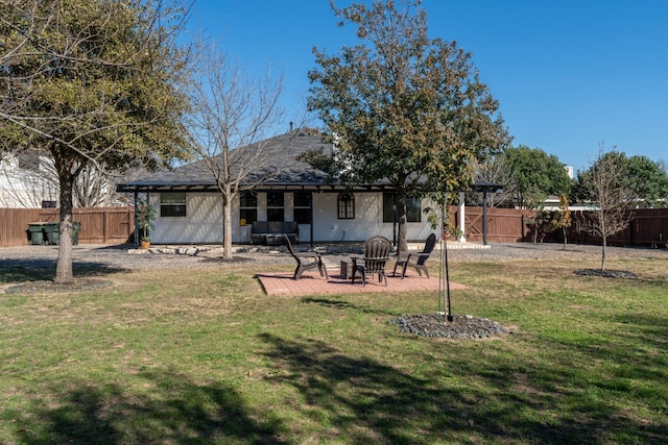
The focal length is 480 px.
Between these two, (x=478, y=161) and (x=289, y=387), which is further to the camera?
(x=478, y=161)

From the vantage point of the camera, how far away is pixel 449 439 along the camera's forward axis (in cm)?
326

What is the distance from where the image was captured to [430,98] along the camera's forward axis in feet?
46.3

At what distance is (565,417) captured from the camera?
3623mm

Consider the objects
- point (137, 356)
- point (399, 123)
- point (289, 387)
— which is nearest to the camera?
point (289, 387)

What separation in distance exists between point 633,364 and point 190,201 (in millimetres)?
18410

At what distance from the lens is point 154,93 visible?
30.0ft

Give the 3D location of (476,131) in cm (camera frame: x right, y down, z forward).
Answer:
(434, -277, 1468)

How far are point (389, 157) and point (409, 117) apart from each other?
1379mm

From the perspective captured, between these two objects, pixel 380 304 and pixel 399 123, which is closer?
pixel 380 304

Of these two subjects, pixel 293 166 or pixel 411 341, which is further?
pixel 293 166

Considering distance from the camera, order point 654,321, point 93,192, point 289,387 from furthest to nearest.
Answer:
point 93,192 > point 654,321 > point 289,387

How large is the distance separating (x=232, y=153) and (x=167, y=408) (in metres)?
16.5

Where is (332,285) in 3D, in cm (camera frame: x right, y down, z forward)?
(-3, 132, 1013)

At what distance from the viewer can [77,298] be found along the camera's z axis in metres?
8.69

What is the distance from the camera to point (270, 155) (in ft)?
59.3

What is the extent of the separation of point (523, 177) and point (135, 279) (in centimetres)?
3892

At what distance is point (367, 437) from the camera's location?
3.28m

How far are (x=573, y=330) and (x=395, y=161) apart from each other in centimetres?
907

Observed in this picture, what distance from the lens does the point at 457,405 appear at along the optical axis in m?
3.83

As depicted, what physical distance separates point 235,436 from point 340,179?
1397cm

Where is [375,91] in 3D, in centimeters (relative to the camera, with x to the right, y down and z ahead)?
(132, -420, 1539)

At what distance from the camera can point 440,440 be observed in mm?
3248
